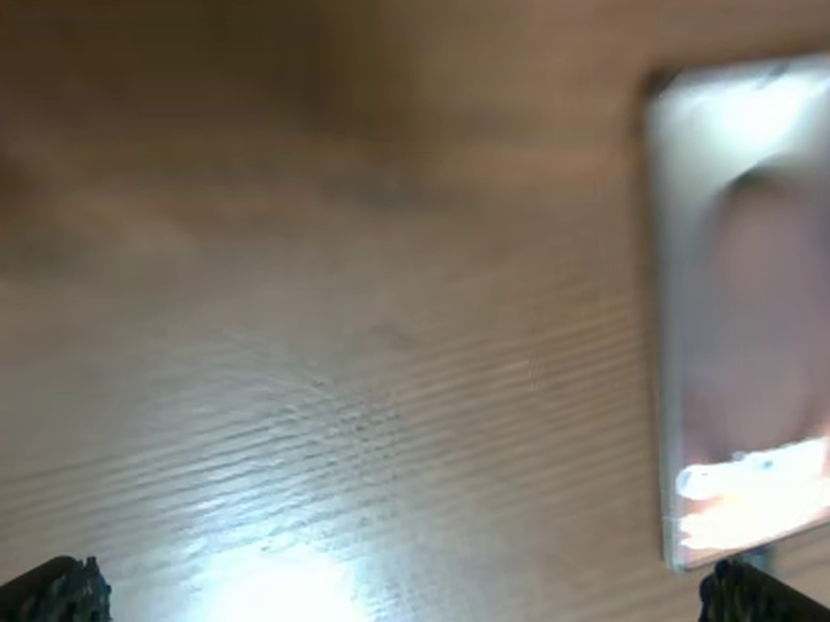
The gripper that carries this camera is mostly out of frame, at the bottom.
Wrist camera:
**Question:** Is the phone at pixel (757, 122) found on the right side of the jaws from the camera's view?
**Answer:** Yes

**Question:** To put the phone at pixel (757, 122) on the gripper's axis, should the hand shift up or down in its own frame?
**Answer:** Up

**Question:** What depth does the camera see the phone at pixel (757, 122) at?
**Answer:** Approximately 20.5 centimetres

